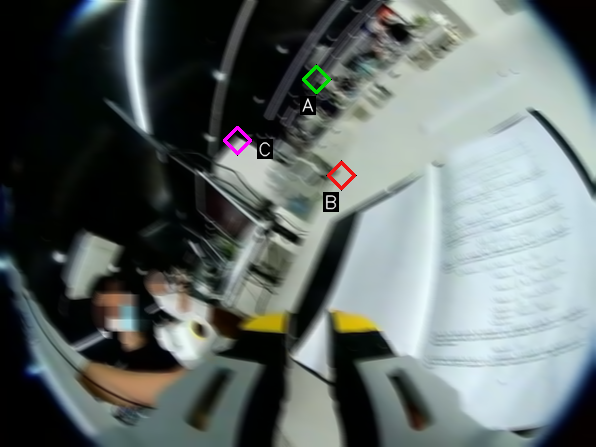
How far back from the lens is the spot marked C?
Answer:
around 4.493 m
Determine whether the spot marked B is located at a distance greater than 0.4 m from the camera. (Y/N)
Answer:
Y
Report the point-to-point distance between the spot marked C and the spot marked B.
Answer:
around 4.729 m
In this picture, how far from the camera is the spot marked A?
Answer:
around 4.524 m
